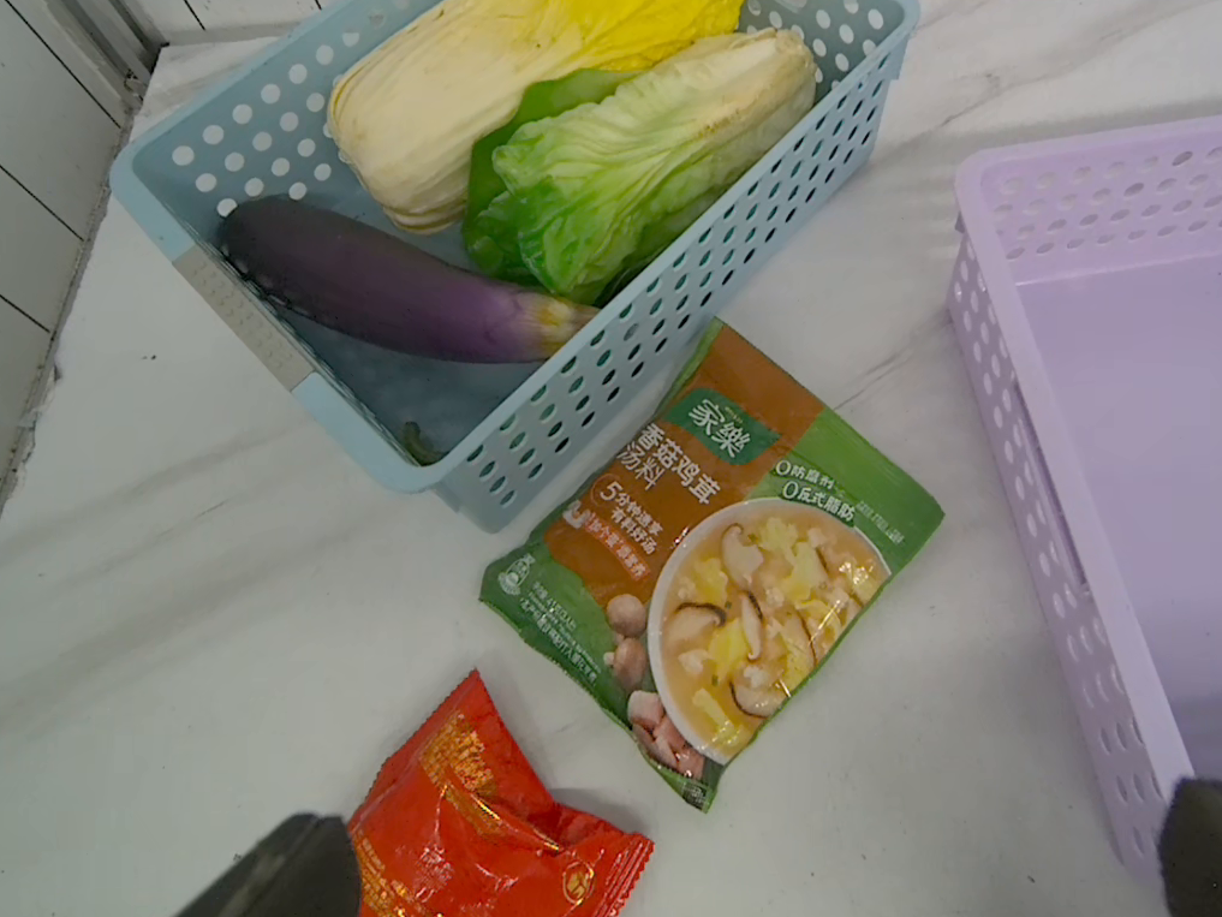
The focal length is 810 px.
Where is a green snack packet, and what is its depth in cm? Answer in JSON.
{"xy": [699, 576], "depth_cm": 32.1}
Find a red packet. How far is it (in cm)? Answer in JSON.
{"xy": [499, 876], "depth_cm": 27.1}
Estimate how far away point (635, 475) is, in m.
0.337
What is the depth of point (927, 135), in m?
0.428
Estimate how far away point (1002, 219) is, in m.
0.346
